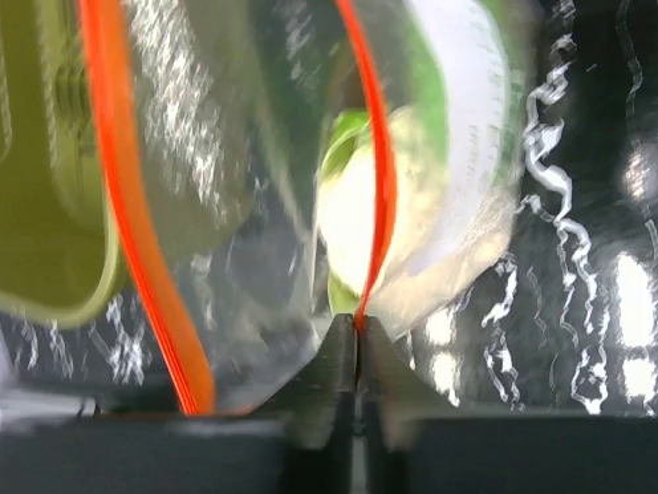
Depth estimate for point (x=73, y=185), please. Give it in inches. 21.1 in
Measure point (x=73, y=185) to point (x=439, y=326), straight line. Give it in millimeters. 387 mm
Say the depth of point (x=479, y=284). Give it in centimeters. 38.3 cm
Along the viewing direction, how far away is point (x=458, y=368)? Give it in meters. 0.406 m
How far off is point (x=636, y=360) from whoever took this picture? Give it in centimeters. 33.9 cm
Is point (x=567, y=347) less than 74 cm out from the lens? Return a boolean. true
